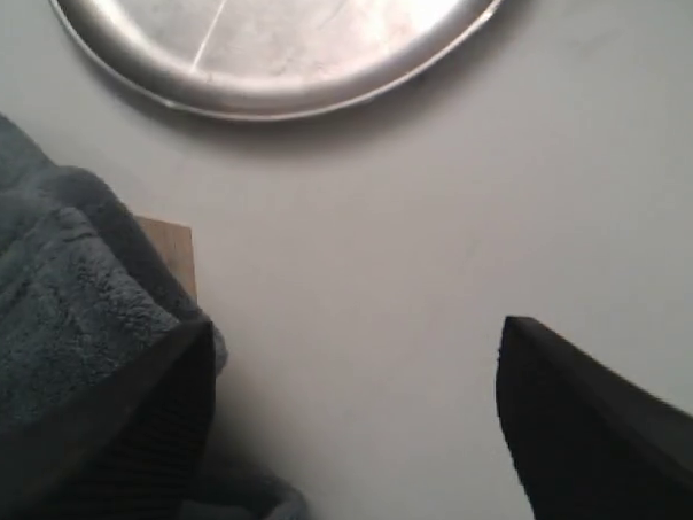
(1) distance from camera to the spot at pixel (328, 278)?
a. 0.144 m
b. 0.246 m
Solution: b.
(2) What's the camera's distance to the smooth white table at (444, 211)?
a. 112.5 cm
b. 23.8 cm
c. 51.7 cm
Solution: b.
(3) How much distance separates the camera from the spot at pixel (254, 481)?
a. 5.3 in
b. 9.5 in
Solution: b.
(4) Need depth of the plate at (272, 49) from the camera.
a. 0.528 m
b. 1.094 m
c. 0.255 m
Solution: c.
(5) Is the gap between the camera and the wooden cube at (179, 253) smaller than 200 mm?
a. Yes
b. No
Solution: b.
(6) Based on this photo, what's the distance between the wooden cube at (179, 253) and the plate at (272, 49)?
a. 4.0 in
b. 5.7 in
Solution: a.
